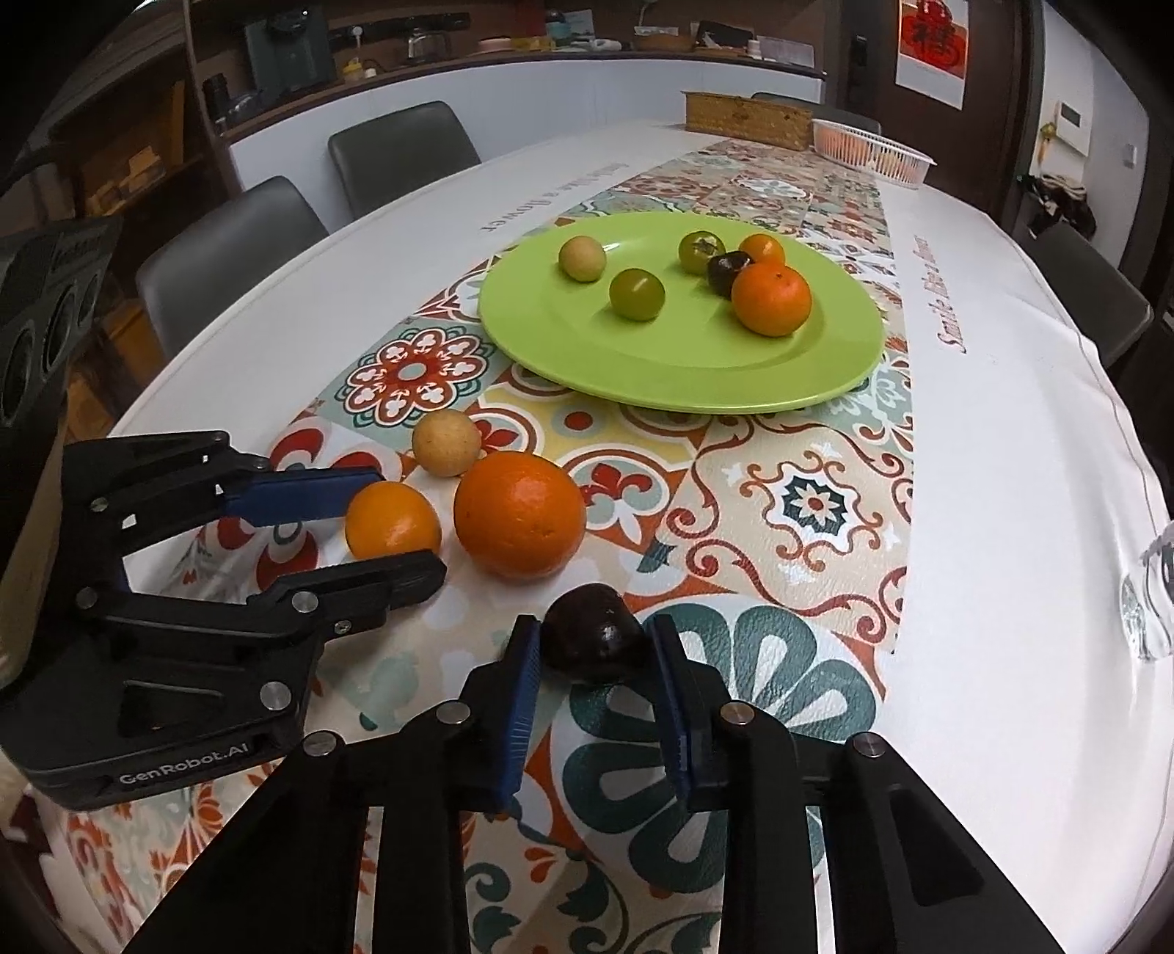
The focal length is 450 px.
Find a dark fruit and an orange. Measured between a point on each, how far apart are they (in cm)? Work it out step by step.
Dark fruit: at (588, 637), depth ≈ 10.9 cm
Orange: at (519, 514), depth ≈ 11.9 cm
Gap across the image ≈ 3.5 cm
Depth gap = 11.9 − 10.9 = 1.0 cm
Straight-line distance = √(gap across the image² + depth gap²) = √(3.5² + 1.0²) = 3.6 cm
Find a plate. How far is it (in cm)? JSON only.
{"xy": [690, 359], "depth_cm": 19.4}
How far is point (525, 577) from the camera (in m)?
0.130
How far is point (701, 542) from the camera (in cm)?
14.8
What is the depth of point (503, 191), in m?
0.410
